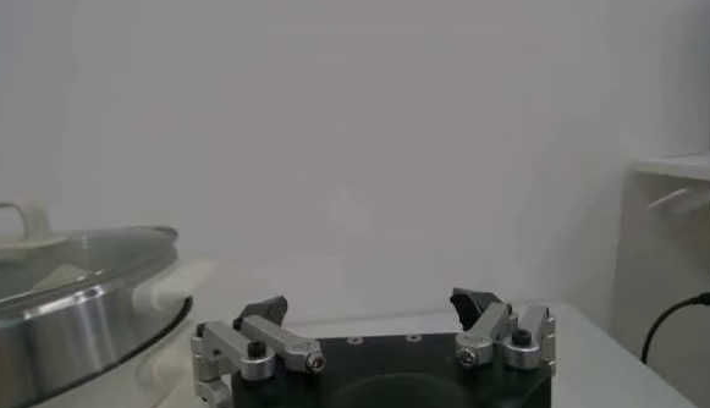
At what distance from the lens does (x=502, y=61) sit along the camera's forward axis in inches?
23.19

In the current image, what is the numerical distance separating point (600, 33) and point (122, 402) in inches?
28.29

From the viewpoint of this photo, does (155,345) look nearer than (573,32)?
Yes

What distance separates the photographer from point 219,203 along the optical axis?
0.632 meters

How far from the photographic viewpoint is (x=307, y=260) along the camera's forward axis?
2.125 feet

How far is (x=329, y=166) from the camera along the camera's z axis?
2.032 ft

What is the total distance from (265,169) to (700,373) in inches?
29.01

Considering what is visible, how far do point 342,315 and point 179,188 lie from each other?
0.331 m

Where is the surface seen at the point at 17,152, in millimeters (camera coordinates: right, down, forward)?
(-529, -81, 624)

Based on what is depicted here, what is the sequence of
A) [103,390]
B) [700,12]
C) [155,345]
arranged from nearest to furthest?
[103,390]
[155,345]
[700,12]

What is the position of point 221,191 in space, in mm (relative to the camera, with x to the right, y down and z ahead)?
(-208, -20, 629)

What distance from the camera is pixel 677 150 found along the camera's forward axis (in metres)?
0.612

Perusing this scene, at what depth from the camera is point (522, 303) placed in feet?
2.154

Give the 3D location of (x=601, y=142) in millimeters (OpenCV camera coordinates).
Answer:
(371, -93, 610)

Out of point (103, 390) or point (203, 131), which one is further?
point (203, 131)

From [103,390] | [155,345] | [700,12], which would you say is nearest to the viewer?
[103,390]

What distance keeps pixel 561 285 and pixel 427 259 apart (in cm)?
22.2

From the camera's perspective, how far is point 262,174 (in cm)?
62.3

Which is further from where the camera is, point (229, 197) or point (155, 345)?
point (229, 197)

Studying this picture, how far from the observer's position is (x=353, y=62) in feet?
1.940

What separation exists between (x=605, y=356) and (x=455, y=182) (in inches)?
11.63

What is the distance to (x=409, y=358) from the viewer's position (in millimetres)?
150

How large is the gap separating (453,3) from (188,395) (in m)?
0.587
